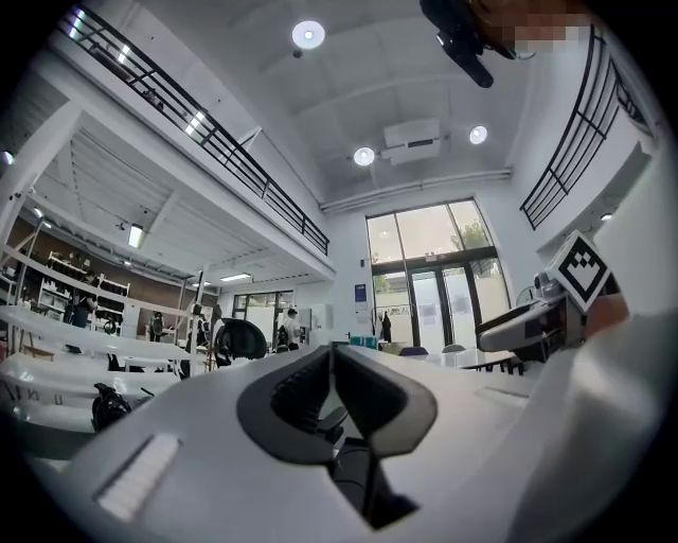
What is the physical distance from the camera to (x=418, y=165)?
168.57 inches

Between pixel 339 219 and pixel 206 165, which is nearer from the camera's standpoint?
pixel 206 165

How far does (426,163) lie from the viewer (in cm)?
421.9

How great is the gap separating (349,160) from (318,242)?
2.802m

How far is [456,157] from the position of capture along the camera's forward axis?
3918 mm

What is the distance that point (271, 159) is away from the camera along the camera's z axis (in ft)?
9.958

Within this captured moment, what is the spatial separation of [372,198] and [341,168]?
4.849 feet

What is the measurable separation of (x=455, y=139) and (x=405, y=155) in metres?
1.959

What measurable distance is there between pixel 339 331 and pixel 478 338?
11.745 feet

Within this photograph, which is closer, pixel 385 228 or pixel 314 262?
pixel 314 262

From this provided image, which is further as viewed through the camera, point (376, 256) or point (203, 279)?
point (376, 256)

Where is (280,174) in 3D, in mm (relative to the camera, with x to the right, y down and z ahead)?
(-1299, -2198, 3306)

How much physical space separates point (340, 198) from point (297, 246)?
3213 millimetres

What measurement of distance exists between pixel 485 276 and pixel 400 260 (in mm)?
2431

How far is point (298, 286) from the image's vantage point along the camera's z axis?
4.998 metres

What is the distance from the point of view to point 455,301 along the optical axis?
3535 mm

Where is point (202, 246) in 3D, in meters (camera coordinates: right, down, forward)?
(-2.885, -0.482, 2.870)

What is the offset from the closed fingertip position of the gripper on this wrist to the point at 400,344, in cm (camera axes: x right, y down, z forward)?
(162.3, 184.5, 354.0)

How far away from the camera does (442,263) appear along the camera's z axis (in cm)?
390.0

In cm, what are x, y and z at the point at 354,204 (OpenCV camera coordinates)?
(57.6, -204.4, 483.2)

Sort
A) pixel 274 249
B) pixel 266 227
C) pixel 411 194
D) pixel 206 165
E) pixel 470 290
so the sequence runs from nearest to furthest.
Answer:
pixel 206 165, pixel 266 227, pixel 274 249, pixel 470 290, pixel 411 194

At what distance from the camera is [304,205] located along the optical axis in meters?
4.246

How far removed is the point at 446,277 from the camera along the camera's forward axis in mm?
3797

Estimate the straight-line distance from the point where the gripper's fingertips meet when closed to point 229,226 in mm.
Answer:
2442

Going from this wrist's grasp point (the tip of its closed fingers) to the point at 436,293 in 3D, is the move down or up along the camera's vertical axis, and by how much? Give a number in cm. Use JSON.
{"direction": "down", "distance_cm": 58.8}

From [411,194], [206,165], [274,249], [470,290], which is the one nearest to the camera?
[206,165]

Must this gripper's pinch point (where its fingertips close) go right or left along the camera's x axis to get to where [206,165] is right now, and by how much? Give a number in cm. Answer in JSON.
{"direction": "left", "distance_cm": 144.4}
